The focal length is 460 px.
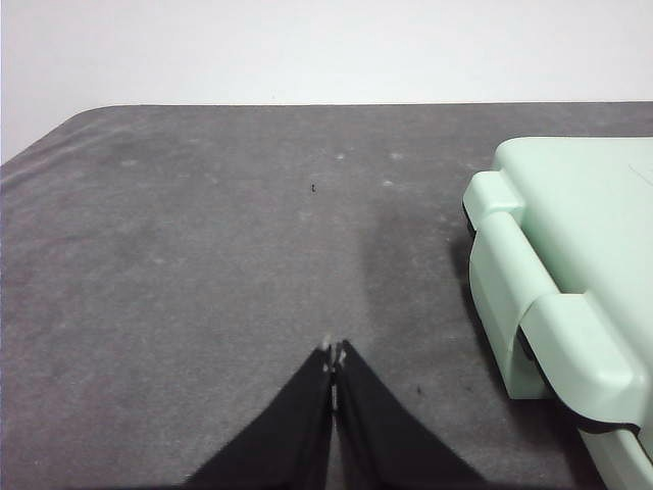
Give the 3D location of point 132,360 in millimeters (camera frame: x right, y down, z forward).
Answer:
(-120, 68, 276)

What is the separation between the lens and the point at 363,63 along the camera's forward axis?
661 mm

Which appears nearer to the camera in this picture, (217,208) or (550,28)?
(217,208)

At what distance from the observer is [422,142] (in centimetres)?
55.8

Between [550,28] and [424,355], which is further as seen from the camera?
[550,28]

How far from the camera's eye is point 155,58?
2.130 feet

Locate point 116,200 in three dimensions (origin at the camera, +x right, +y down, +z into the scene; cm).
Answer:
(-20.6, -4.3, 44.1)

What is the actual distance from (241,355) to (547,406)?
0.172 m

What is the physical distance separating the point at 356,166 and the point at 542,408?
1.054 ft

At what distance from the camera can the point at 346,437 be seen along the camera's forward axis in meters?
0.108

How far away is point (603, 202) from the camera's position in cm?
24.7

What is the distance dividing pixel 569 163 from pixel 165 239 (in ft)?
1.000

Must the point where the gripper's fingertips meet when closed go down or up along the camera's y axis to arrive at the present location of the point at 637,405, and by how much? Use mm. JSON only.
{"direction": "down", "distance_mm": 28}

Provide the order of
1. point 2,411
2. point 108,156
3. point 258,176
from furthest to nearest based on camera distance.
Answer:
1. point 108,156
2. point 258,176
3. point 2,411

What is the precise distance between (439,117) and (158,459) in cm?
54.5

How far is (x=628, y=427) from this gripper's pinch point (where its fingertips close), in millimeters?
123

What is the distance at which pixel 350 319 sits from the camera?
0.996 feet

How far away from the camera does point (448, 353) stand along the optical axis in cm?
27.8

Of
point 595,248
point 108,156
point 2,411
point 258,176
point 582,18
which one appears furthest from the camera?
point 582,18

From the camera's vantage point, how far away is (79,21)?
2.041 feet

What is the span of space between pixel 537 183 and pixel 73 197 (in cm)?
40.9

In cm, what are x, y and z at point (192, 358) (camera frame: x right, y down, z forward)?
(-8.4, 6.7, 27.6)

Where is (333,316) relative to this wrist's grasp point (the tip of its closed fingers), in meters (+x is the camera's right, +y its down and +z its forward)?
(-0.002, 0.018, 0.182)

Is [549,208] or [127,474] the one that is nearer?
[127,474]

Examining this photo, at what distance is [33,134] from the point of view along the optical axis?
705 mm

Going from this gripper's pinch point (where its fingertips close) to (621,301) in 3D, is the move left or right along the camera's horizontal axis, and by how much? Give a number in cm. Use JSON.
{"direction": "right", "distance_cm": 11.4}

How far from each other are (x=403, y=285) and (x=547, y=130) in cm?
37.8
